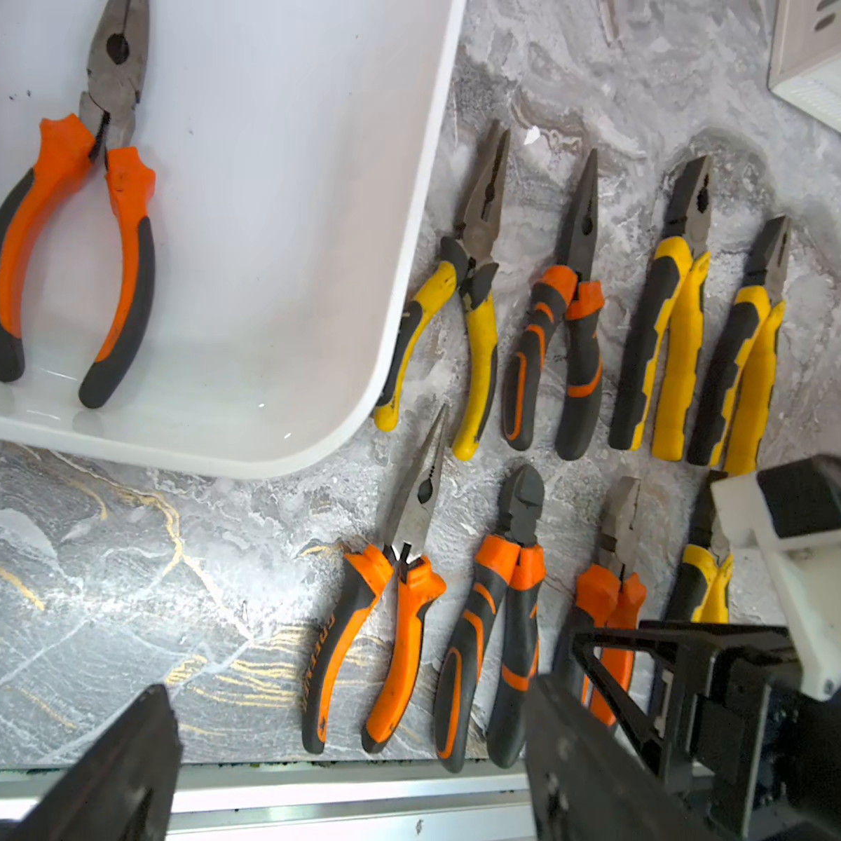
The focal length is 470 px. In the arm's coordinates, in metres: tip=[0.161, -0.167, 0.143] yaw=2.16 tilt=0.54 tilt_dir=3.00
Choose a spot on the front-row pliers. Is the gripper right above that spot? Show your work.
Front-row pliers: pixel (397, 558)
Where the gripper would land: (244, 527)
Error right in the picture: about 0.071 m
Error up in the picture: about -0.018 m
Picture right, in the arm's axes = (cos(yaw), sin(yaw)) = (cos(2.16), sin(2.16)) = (-0.556, 0.831)
Picture up, in the arm's axes = (-sin(yaw), cos(yaw)) = (-0.831, -0.556)
Move = error right * picture right + error up * picture up = 0.071 * (-0.556, 0.831) + (-0.018) * (-0.831, -0.556) = (-0.025, 0.069) m
New position = tip + move = (0.161, -0.167) + (-0.025, 0.069) = (0.136, -0.098) m
Length of the move = sqrt((-0.025)^2 + 0.069^2) = 0.073 m
Lined up (within 0.02 m)? 0.073 >= 0.02, so no
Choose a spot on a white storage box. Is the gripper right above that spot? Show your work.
White storage box: pixel (290, 109)
Where the gripper would land: (244, 527)
Error right in the picture: about 0.024 m
Error up in the picture: about 0.176 m
Picture right, in the arm's axes = (cos(yaw), sin(yaw)) = (cos(2.16), sin(2.16)) = (-0.556, 0.831)
Picture up, in the arm's axes = (-sin(yaw), cos(yaw)) = (-0.831, -0.556)
Move = error right * picture right + error up * picture up = 0.024 * (-0.556, 0.831) + 0.176 * (-0.831, -0.556) = (-0.160, -0.078) m
New position = tip + move = (0.161, -0.167) + (-0.160, -0.078) = (0.001, -0.245) m
Length of the move = sqrt((-0.160)^2 + (-0.078)^2) = 0.178 m
Lined up (within 0.02 m)? 0.178 >= 0.02, so no
